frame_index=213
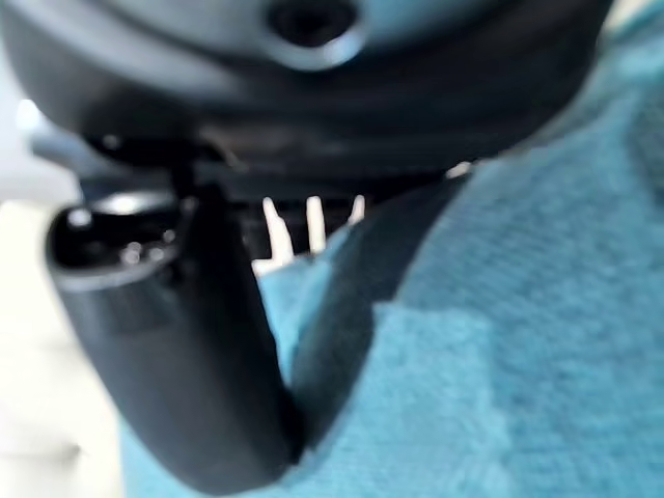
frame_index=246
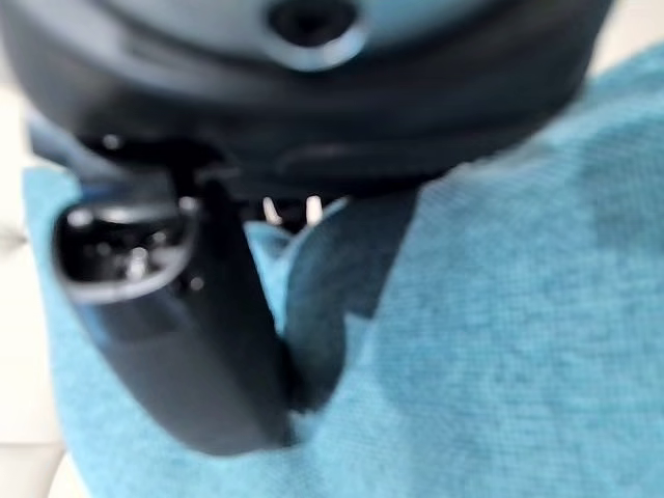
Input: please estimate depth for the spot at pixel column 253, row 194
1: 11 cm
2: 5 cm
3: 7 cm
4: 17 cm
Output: 3
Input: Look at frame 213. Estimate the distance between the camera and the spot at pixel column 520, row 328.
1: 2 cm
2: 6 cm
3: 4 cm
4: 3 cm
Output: 2
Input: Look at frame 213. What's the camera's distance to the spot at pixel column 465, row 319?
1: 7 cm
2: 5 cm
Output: 1
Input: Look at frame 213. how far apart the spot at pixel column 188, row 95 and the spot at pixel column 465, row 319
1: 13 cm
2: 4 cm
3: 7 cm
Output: 3
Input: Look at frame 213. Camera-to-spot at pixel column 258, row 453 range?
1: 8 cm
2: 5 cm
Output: 1
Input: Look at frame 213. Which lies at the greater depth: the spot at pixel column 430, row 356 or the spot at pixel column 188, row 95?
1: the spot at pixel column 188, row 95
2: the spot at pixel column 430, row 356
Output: 2
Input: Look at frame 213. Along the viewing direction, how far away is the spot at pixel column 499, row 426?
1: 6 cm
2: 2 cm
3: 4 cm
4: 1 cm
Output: 1
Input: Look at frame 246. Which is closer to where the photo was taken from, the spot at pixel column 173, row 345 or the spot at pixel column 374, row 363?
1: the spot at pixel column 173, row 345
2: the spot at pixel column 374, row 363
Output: 1
